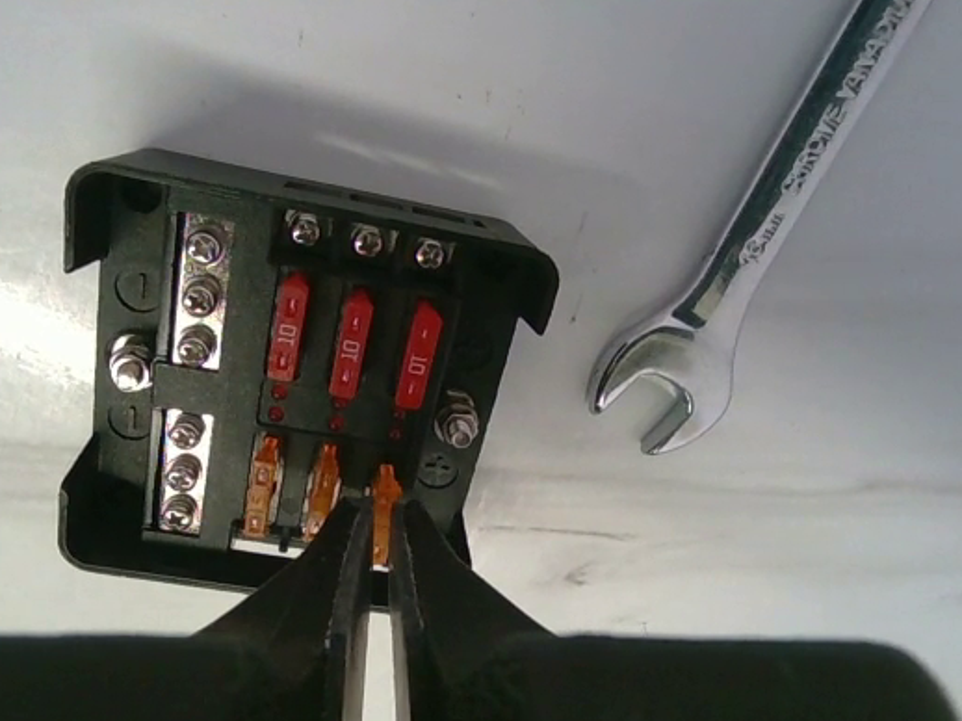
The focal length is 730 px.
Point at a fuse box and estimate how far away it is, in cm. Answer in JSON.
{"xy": [303, 339], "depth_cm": 13.9}
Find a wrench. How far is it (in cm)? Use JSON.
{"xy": [682, 348], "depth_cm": 16.7}
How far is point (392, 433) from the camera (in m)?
0.152
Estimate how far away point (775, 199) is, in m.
0.156
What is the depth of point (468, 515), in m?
0.190
